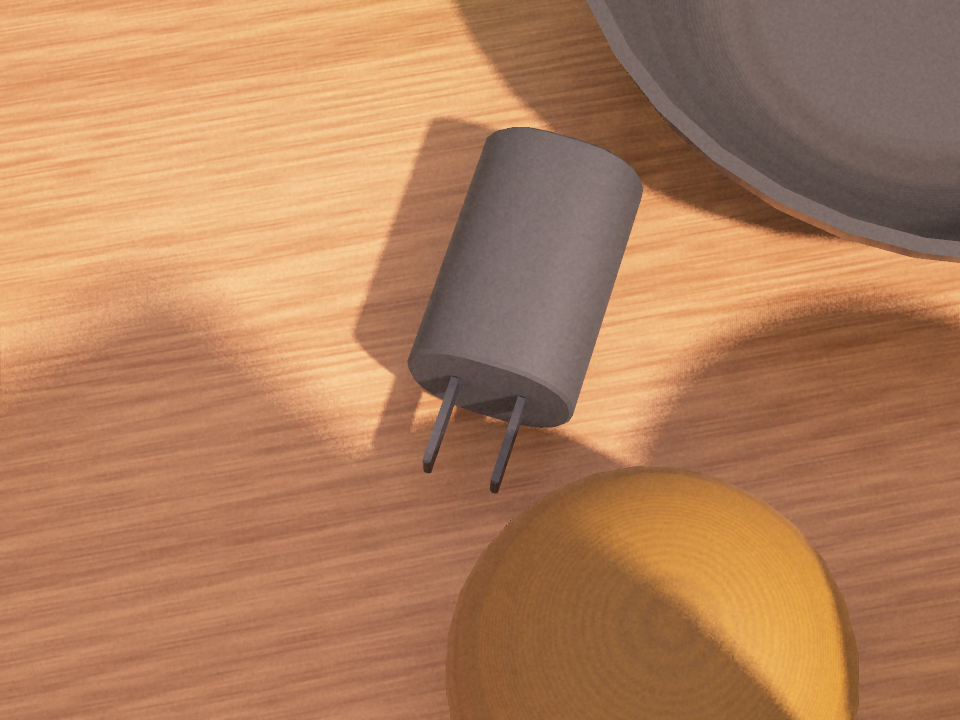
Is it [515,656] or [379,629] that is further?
[379,629]

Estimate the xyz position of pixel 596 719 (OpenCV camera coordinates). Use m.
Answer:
(0.017, 0.052, 0.268)

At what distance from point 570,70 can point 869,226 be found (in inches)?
3.42

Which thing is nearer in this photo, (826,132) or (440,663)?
(440,663)

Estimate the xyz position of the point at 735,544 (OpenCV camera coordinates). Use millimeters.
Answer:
(38, 28, 278)

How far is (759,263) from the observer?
36.3cm

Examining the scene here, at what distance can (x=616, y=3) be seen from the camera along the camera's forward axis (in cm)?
34.7

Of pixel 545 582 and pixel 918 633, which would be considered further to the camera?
pixel 918 633

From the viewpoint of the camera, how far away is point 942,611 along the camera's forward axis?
1.107ft

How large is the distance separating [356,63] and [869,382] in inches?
4.81

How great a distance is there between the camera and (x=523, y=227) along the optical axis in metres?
0.335

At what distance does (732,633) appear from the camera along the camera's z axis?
26.9 cm

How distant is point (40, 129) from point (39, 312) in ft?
0.132

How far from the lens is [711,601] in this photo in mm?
270

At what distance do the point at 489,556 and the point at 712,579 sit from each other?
1.53 inches

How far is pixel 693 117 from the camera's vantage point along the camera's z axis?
0.346m

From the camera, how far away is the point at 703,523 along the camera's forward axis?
27.9cm

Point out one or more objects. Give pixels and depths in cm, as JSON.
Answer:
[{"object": "charger", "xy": [525, 283], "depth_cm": 33.1}]
